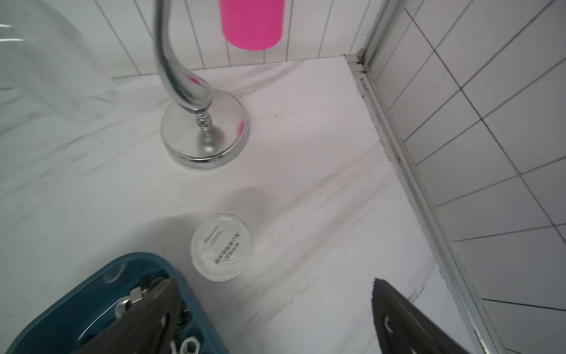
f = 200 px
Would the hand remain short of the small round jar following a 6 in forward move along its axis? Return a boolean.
false

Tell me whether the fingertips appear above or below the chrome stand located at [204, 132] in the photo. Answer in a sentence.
The fingertips appear below the chrome stand located at [204, 132] in the photo.

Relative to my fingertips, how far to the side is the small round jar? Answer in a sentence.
It's 2.6 in left.

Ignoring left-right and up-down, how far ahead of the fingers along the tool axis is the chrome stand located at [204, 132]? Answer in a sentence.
The chrome stand is 10.3 in ahead.

